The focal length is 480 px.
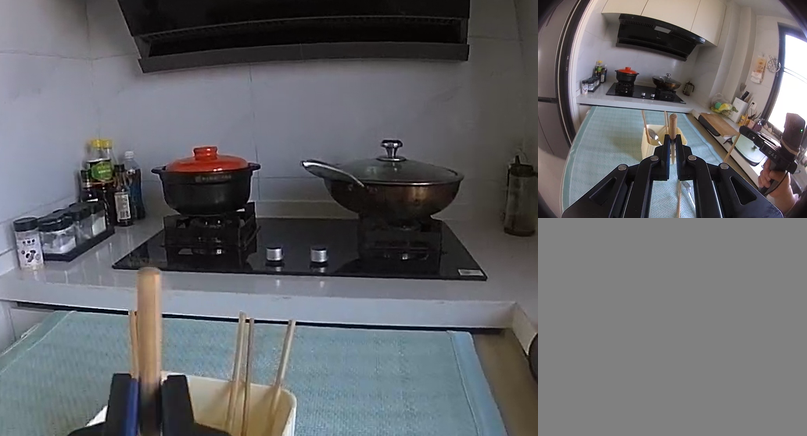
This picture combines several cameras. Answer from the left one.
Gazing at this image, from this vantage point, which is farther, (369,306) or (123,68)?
(123,68)

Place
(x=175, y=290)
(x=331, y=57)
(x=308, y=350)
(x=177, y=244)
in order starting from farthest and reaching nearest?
(x=331, y=57) → (x=177, y=244) → (x=175, y=290) → (x=308, y=350)

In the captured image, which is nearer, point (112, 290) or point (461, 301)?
point (461, 301)

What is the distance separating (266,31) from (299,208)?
0.485 metres

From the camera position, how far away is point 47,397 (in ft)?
1.886

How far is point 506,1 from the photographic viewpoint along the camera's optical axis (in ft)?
3.666

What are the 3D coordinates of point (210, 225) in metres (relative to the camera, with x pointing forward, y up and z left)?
(1.055, -0.017, 0.128)

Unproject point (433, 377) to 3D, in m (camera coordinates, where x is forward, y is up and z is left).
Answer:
(0.627, -0.215, -0.243)

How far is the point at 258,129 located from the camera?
1.311 meters

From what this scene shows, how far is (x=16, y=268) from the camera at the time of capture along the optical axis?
93.4 centimetres

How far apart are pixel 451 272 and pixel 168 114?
876 mm

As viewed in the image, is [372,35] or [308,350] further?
[372,35]

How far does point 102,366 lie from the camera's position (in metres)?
0.666

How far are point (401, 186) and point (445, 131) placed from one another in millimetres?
440

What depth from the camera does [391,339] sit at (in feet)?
2.415

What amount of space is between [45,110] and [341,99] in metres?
0.767

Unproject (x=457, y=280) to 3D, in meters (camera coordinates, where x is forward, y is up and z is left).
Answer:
(0.828, -0.106, -0.349)

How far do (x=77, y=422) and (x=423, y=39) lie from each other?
3.658 feet

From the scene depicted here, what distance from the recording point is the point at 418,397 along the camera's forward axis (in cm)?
58.8

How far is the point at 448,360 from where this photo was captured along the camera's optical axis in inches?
26.33

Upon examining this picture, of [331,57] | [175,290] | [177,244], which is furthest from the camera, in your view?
[331,57]

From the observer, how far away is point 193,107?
1.319 metres

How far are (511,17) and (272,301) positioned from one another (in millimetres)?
1032
